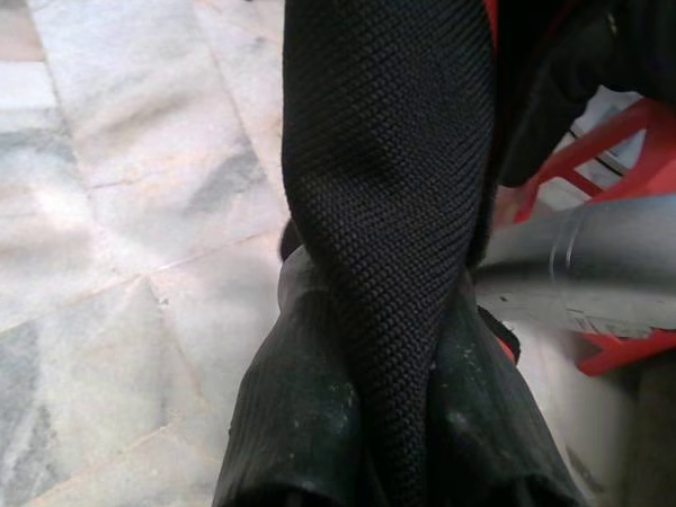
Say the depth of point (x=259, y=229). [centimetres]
Maybe 85.0 cm.

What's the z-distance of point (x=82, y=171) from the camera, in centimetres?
It's 79.6 cm away.

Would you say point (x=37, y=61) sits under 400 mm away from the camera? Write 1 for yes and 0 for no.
0

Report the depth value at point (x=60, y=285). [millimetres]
Its depth is about 721 mm.

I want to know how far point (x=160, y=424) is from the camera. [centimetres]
Its depth is about 69.8 cm.

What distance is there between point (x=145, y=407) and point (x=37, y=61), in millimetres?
approx 681 mm

